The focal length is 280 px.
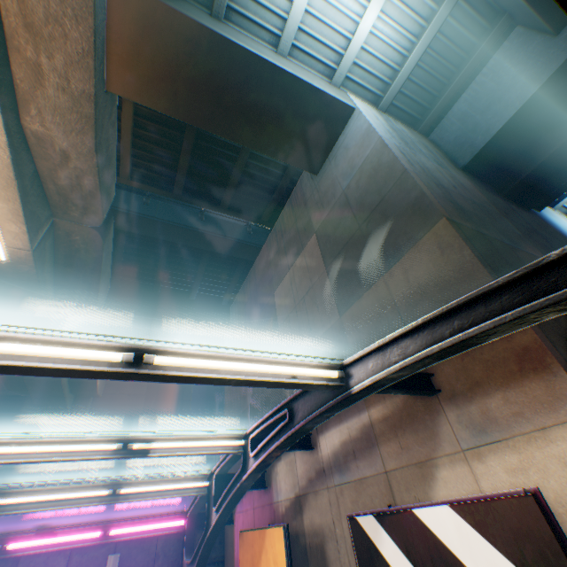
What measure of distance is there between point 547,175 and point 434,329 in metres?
9.29

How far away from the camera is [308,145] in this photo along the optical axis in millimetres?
8297

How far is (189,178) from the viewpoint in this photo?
1040 cm

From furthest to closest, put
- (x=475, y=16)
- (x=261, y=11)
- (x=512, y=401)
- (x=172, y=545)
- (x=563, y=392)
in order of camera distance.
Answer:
1. (x=172, y=545)
2. (x=475, y=16)
3. (x=261, y=11)
4. (x=512, y=401)
5. (x=563, y=392)

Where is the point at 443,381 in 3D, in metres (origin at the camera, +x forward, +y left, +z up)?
(4.04, -2.28, -1.39)

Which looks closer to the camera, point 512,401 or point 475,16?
point 512,401

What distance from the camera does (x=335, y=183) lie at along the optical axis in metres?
7.91

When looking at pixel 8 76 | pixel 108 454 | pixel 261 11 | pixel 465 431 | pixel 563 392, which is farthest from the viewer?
pixel 261 11

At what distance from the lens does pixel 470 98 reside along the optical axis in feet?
28.7

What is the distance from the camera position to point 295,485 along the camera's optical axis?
6.83 meters

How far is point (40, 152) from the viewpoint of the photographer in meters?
6.99

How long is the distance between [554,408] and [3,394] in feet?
122

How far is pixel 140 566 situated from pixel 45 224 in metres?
11.0

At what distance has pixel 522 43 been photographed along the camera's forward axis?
7633 millimetres

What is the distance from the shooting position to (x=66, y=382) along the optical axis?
15.3 meters

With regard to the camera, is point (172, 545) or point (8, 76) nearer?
point (8, 76)

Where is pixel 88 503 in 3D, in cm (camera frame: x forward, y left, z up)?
(633, 436, -491)

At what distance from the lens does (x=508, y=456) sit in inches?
126

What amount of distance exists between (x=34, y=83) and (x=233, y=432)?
11998 mm

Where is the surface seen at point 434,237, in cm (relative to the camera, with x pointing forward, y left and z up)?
(464, -247, 75)

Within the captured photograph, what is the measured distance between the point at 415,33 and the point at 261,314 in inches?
391

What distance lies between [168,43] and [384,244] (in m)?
6.41

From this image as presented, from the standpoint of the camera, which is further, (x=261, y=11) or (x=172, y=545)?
(x=172, y=545)
